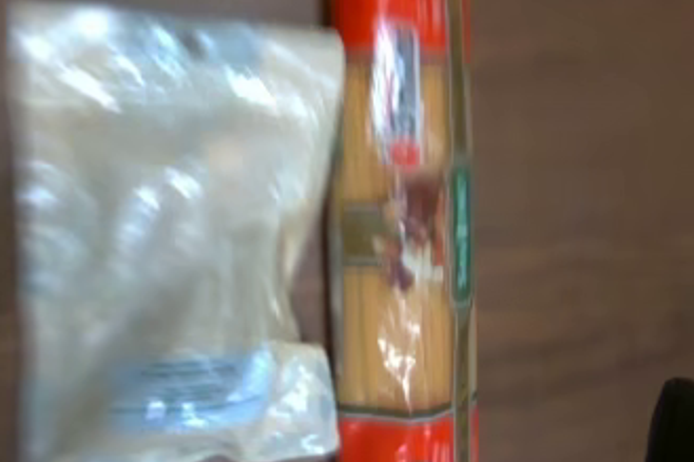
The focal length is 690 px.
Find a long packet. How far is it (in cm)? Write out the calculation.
Pixel: (399, 233)
Edges: (329, 239), (469, 234)
Apparent size = sqrt((469 - 329)^2 + (239 - 234)^2) = 140 px
True size: about 7.2 cm
Depth = focal length * true size / apparent size = 690 * 7.2 / 140 = 35.5 cm
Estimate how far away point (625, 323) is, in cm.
42.4
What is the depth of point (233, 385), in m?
0.324
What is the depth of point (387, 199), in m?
0.343
